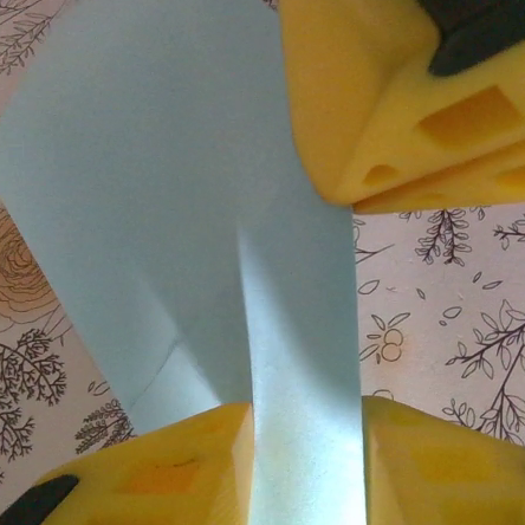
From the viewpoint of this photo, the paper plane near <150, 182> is 13.9 cm away.
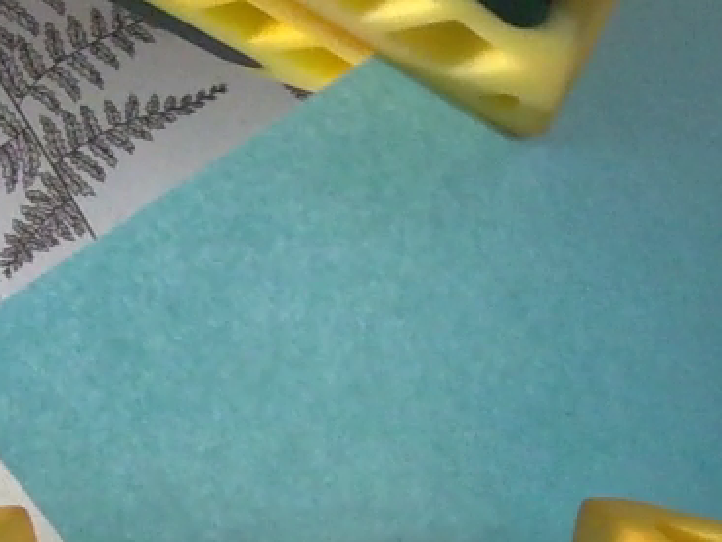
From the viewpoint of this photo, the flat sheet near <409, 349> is 10.0 cm away.
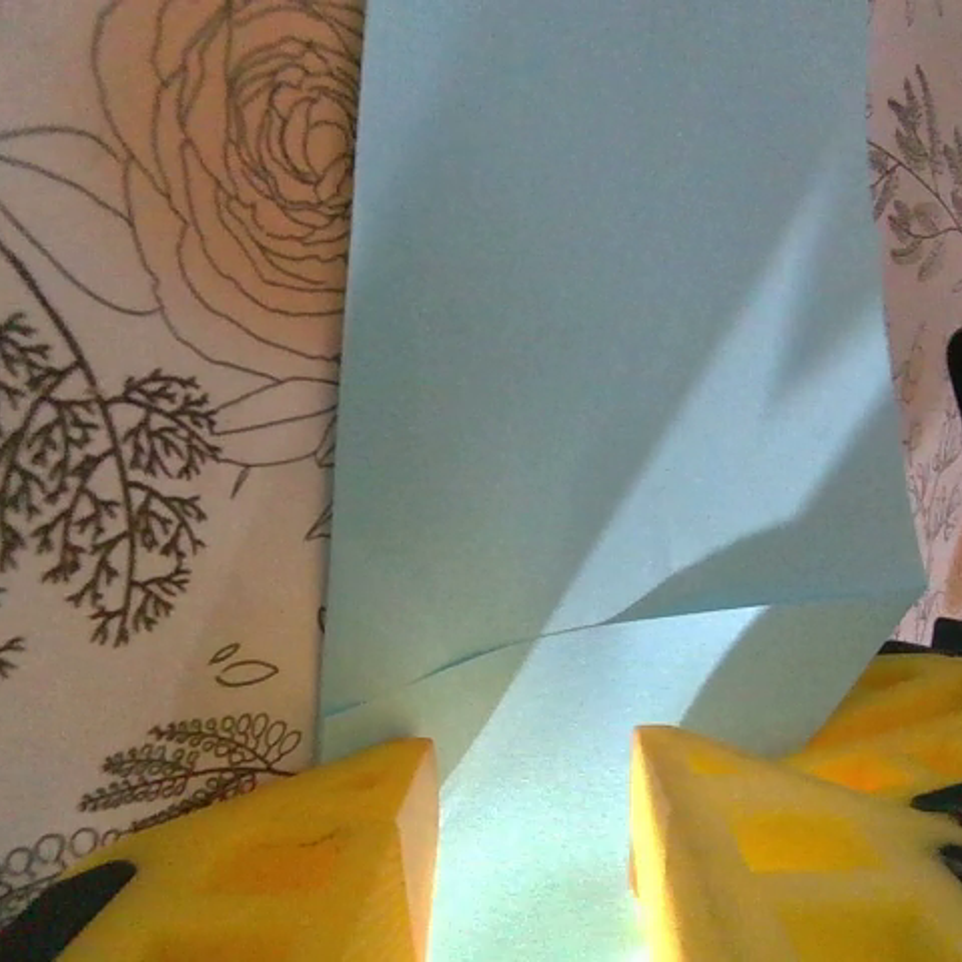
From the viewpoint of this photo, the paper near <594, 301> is 9.3 cm away.
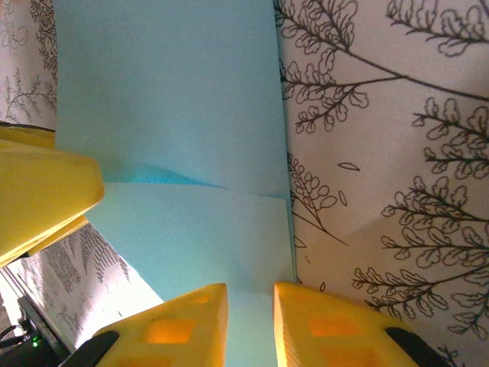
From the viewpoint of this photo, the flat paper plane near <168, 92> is 9.5 cm away.
